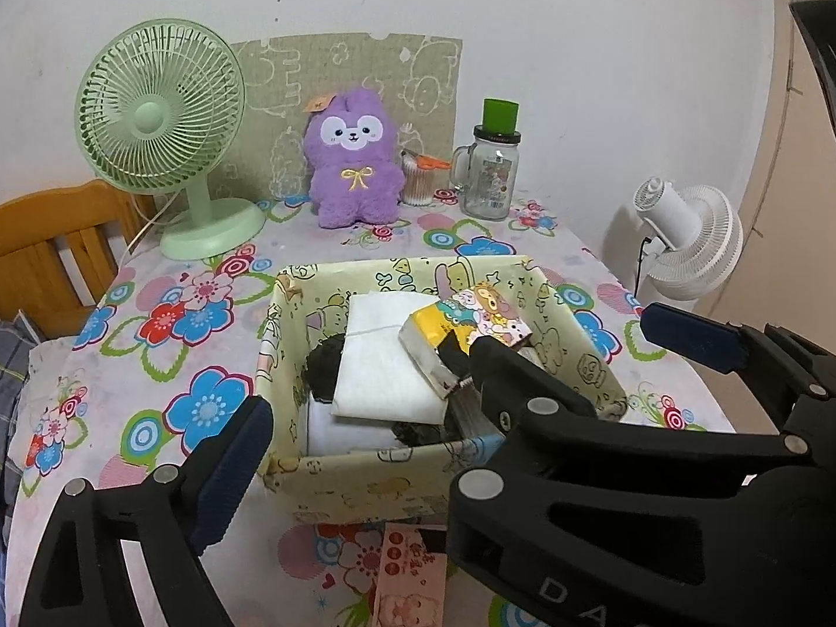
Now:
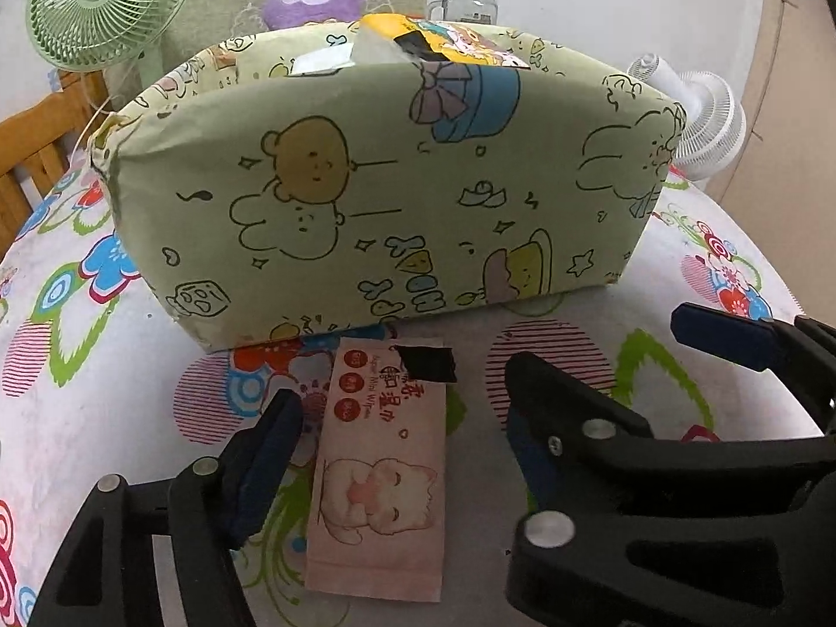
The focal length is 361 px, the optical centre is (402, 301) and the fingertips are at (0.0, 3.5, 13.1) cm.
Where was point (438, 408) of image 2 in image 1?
[442, 568]
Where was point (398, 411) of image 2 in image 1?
[420, 570]
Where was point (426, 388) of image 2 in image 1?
[436, 557]
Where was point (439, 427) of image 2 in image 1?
[442, 578]
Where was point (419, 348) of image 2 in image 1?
[433, 530]
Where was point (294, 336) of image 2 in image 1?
[357, 521]
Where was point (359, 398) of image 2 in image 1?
[399, 562]
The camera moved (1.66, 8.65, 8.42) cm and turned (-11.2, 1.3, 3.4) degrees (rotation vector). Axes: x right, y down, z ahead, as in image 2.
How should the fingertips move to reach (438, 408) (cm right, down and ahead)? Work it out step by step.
Match in image 1: (442, 568)
Lens distortion: too large to triangulate
Depth by eye ≈ 11.5 cm
Right of the camera = (x - centre x) * depth / focal length = (438 - 402) * 11.5 / 361 = 1.1 cm
Down from the camera = (y - centre y) * depth / focal length = (408 - 301) * 11.5 / 361 = 3.4 cm
From the fingertips = (right, down, depth) - fingertips = (1.1, 3.4, 11.5) - (0.0, 3.5, 13.1) = (1.1, -0.1, -1.6) cm
Between the fingers? yes
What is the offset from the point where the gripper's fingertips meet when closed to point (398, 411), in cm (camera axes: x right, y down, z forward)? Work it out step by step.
Match in image 1: (420, 570)
Lens distortion: too large to triangulate
Depth by eye ≈ 11.3 cm
Right of the camera ≈ -0.1 cm
Down from the camera ≈ 3.6 cm
From the fingertips = (right, down, depth) - fingertips = (-0.1, 3.6, 11.3) - (0.0, 3.5, 13.1) = (-0.1, 0.1, -1.8) cm
Between the fingers? yes
